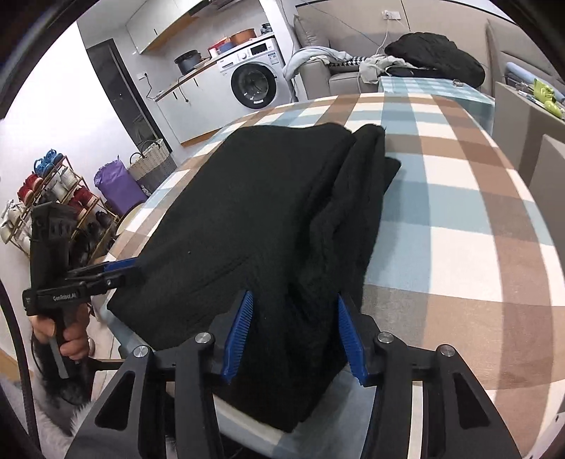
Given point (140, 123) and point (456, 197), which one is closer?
point (456, 197)

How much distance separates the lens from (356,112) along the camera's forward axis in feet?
1.192

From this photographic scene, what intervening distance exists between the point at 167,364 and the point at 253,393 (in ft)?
0.213

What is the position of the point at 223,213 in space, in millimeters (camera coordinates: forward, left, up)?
(211, 67, 31)

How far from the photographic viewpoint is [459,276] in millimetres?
122

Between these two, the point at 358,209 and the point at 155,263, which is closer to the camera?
the point at 358,209

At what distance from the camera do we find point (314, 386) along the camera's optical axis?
10.3 cm

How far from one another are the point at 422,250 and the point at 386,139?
0.204 m

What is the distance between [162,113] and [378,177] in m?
3.925

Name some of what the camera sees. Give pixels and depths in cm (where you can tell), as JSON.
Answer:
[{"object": "shoe rack", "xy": [53, 198]}, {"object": "garment", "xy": [254, 198], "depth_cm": 21.0}, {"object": "washing machine", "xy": [254, 85], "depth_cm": 186.5}]

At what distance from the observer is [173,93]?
228.5cm

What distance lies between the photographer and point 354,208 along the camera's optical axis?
15.5 cm

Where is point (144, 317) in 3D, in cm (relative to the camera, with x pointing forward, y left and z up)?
(16.6, 14.1, -7.0)

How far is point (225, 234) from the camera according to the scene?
0.629 feet

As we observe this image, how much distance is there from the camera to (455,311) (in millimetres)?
108

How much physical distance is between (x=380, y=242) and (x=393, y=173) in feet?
0.319

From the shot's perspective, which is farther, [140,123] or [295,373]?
[140,123]

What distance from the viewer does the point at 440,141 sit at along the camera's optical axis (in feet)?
0.766
